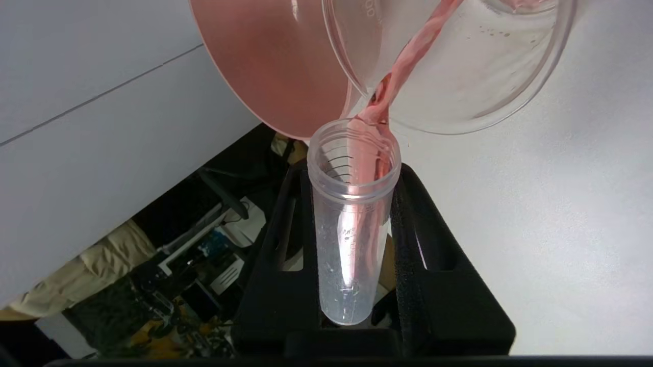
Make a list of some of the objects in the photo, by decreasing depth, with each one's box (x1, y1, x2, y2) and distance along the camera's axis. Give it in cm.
1. pink bowl: [190, 0, 360, 140], 27.9 cm
2. clear glass beaker: [322, 0, 576, 135], 20.1 cm

